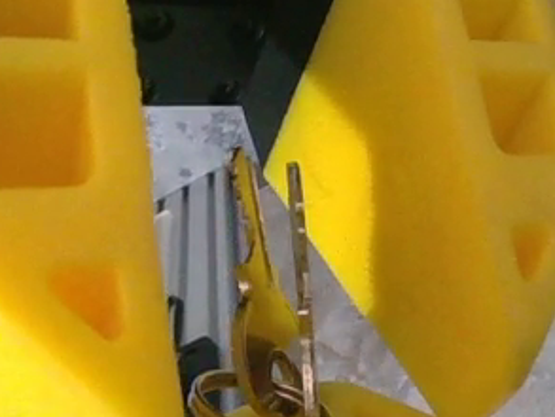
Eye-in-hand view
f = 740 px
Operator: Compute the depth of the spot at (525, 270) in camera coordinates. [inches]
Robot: 3.0 inches
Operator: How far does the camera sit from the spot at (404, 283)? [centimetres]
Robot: 8.9 centimetres
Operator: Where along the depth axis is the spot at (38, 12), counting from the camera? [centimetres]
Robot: 6.6 centimetres
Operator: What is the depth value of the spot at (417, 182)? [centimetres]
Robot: 8.5 centimetres
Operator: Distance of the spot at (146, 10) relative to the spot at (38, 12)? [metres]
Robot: 0.055 metres
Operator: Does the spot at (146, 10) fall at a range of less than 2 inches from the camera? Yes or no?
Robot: no
